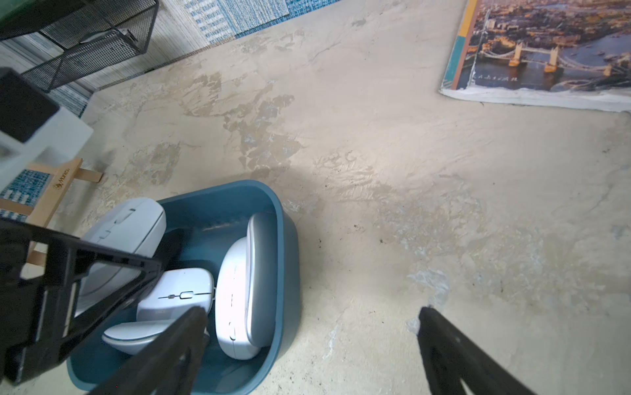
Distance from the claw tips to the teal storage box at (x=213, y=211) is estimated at 21.4 cm.
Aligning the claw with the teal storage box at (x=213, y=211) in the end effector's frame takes 12.1 cm to the left and 4.9 cm down.
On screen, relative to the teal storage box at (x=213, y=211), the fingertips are lower.
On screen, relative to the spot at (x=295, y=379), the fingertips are higher.
